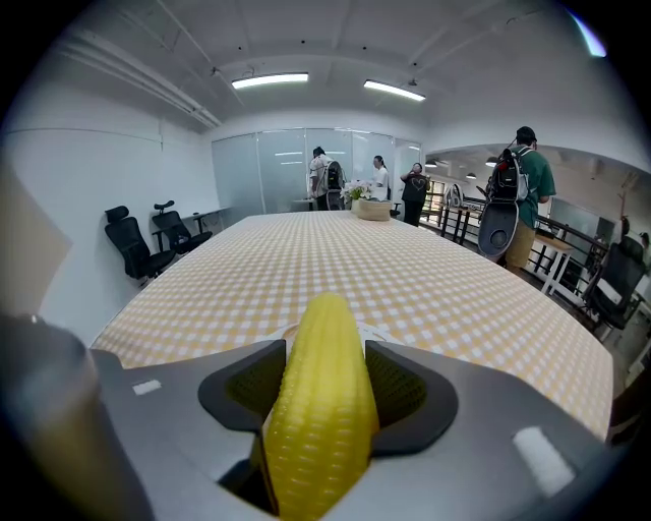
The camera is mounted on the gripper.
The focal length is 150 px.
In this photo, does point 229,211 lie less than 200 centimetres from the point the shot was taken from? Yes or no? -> no
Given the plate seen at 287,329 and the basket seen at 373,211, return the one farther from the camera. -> the basket
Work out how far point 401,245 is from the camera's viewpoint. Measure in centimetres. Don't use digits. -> thirty-seven centimetres
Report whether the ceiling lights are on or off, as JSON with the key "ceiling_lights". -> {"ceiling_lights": "on"}
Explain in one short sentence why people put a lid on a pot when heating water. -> A lid traps heat and steam, so the water boils faster.
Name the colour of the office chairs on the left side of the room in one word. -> Black
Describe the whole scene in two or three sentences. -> A gripper holds a cob of corn above a table covered with a checked cloth, with a flower arrangement at the far end. Several people stand around the bright, white-walled room, some wearing backpacks. Black office chairs sit to the left and right, and frosted glass panels line the back.
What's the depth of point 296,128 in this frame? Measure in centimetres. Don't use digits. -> two hundred sixty-nine centimetres
